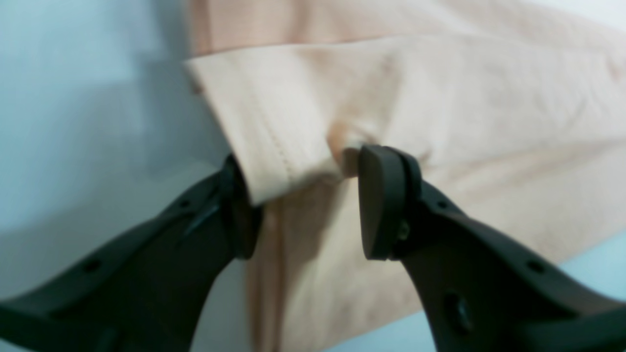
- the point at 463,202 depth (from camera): 0.147 meters.
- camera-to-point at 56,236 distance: 0.100 meters.
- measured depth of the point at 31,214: 0.098 meters.
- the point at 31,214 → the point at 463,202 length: 0.195 meters.
